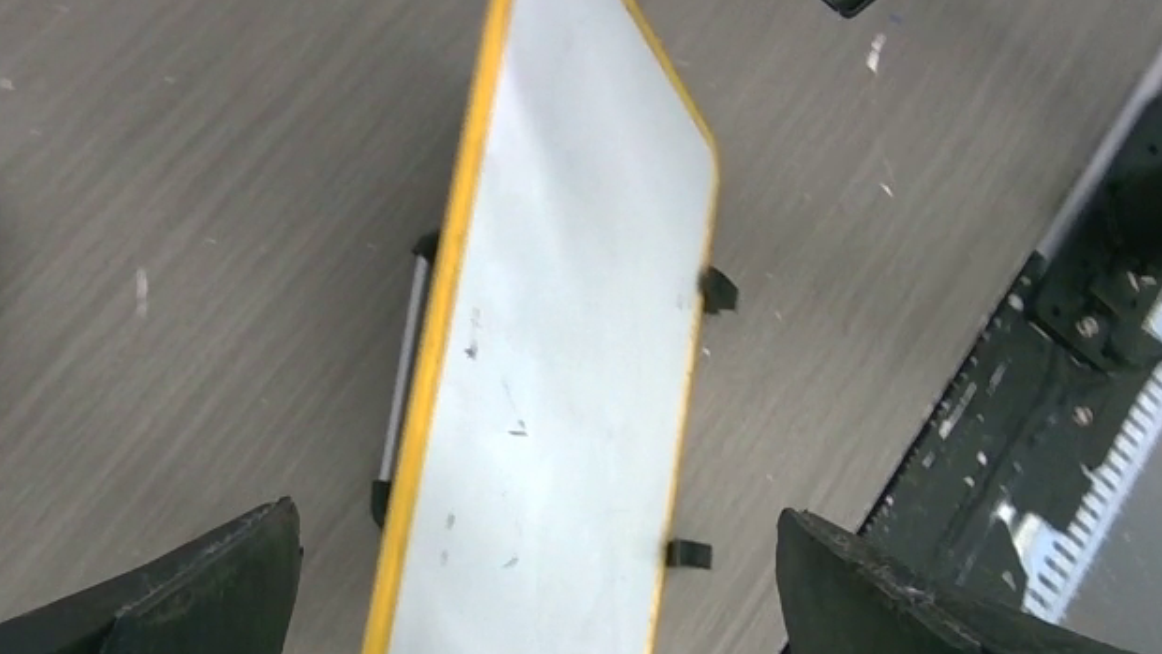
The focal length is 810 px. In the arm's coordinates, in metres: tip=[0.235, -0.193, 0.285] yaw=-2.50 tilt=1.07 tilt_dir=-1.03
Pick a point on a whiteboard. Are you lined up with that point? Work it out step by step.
Whiteboard: pixel (512, 617)
Going straight down, the gripper lands at: (480, 544)
Offset right in the picture ≈ 0.014 m
Offset up in the picture ≈ -0.024 m
Picture right, in the arm's axes = (cos(yaw), sin(yaw)) = (cos(-2.50), sin(-2.50)) = (-0.801, -0.598)
Picture up, in the arm's axes = (-sin(yaw), cos(yaw)) = (0.598, -0.801)
Move = offset right · picture right + offset up · picture up = 0.014 · (-0.801, -0.598) + (-0.024) · (0.598, -0.801) = (-0.026, 0.011) m
Goal = tip + move = (0.235, -0.193) + (-0.026, 0.011) = (0.209, -0.182) m
Distance to move = √((-0.026)² + 0.011²) = 0.028 m
Lined up (within 0.02 m)? 0.028 ≥ 0.02, so no
